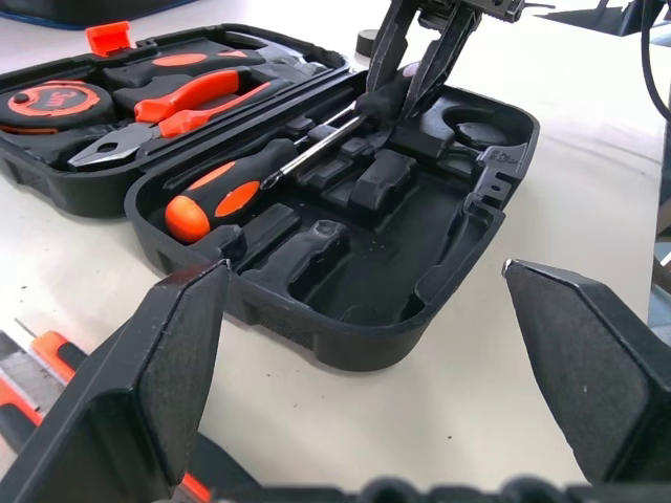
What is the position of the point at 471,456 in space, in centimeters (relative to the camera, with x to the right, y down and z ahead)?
(4.1, 6.2, 12.5)

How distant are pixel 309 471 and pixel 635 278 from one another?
0.177 meters

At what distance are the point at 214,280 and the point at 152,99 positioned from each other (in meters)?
0.202

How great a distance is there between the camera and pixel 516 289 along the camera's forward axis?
0.098m

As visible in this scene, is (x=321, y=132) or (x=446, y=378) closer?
(x=446, y=378)

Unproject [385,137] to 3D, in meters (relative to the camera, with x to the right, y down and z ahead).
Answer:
(0.031, -0.070, 0.253)

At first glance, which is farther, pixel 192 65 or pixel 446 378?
pixel 192 65

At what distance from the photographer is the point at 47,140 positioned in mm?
207

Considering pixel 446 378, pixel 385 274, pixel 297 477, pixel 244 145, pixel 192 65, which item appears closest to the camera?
pixel 297 477

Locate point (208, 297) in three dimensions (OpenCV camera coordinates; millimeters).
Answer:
(-27, 10, 87)

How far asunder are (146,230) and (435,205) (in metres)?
0.145

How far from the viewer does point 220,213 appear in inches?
7.34

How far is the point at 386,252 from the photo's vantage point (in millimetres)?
196

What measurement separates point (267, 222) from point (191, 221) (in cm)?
3.4

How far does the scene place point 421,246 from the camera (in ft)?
0.661

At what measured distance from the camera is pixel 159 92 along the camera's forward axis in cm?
25.6

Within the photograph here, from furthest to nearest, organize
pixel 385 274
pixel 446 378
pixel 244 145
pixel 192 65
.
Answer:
1. pixel 192 65
2. pixel 244 145
3. pixel 385 274
4. pixel 446 378

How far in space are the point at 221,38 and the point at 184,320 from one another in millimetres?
359

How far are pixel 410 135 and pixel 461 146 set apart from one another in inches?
1.29

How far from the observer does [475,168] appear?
0.764 feet

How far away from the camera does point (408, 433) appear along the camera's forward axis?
0.129 meters

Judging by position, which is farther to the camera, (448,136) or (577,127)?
(577,127)

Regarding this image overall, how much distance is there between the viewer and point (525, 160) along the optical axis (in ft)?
0.743
